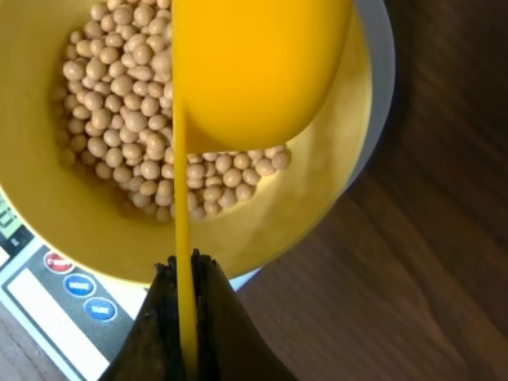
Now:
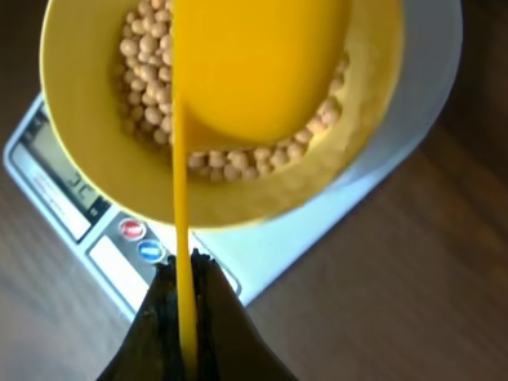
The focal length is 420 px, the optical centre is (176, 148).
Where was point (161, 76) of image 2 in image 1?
[108, 105]
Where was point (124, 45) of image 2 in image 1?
[67, 67]
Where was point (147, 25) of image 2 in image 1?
[95, 48]
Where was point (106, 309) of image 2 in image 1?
[23, 346]
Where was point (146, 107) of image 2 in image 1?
[89, 137]
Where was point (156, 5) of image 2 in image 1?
[106, 27]
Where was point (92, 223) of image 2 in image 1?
[11, 254]
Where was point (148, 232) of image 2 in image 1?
[77, 267]
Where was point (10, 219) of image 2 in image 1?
out of view
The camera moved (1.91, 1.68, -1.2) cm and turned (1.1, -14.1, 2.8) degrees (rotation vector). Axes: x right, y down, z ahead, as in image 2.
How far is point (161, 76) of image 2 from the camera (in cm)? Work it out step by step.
Same point in image 1: (108, 105)
Lens distortion: small
Corrected for the turn = (108, 105) rotated by (-1.1, 14.1, -2.8) degrees = (210, 114)
Shift in x = 210 - 161 = 49 px
Pixels from centre = 210 - 176 = 34 px
Depth = (focal length * move right - pixels from centre * move ahead) / shift = (420 * 1.91 - 34 * (-1.2)) / 49 = (802.2 - (-40.8)) / 49 = 843 / 49 = 17.2 cm
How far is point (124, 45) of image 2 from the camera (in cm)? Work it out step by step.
Same point in image 1: (67, 67)
Lens distortion: small
Corrected for the turn = (67, 67) rotated by (-1.1, 14.1, -2.8) degrees = (169, 81)
Shift in x = 169 - 124 = 45 px
Pixels from centre = 169 - 176 = -7 px
Depth = (focal length * move right - pixels from centre * move ahead) / shift = (420 * 1.91 - (-7) * (-1.2)) / 45 = (802.2 - 8.4) / 45 = 793.8 / 45 = 17.6 cm
